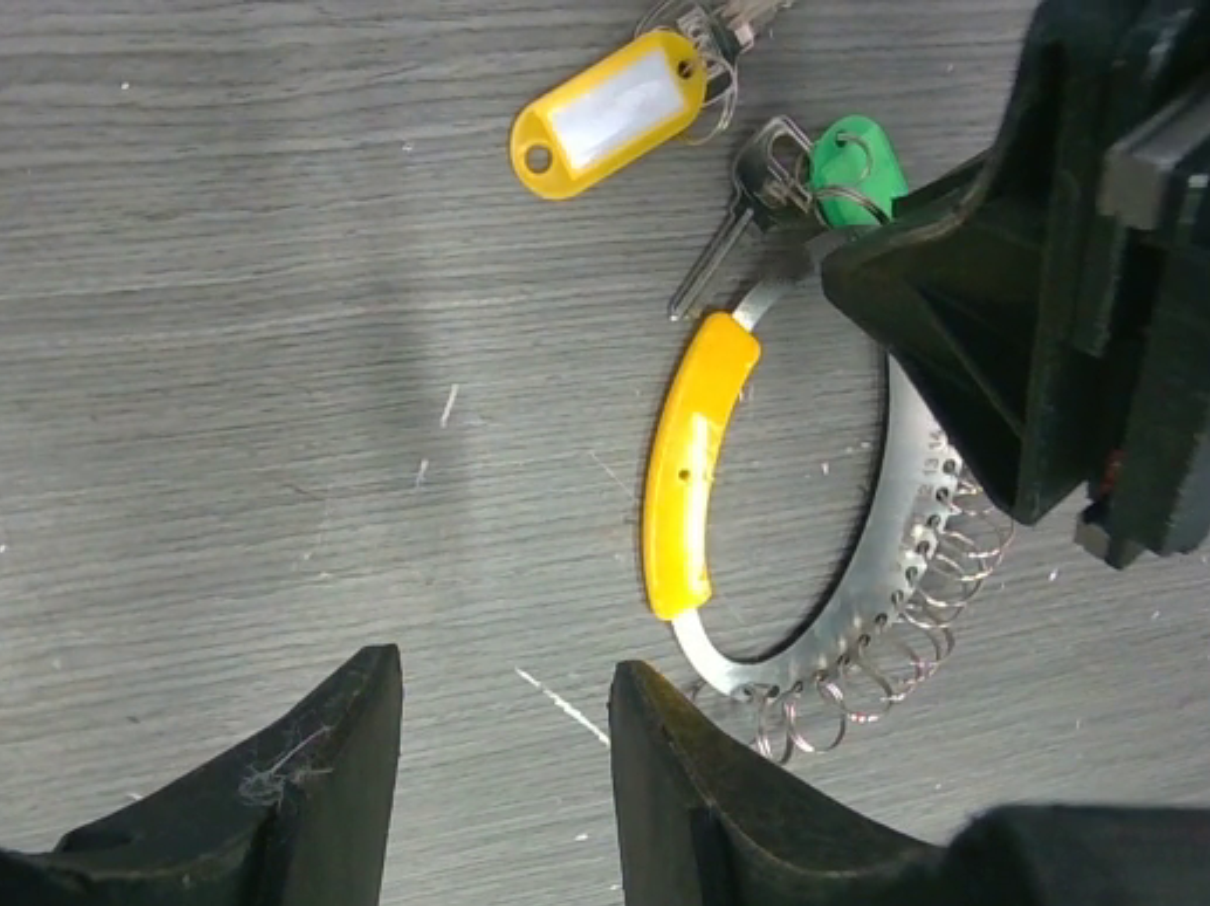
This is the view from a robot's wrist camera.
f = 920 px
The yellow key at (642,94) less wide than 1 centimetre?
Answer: No.
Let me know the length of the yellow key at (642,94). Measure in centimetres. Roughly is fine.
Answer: 5 centimetres.
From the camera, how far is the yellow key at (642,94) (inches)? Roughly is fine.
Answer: 8 inches.
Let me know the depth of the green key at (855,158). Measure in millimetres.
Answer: 223 millimetres.
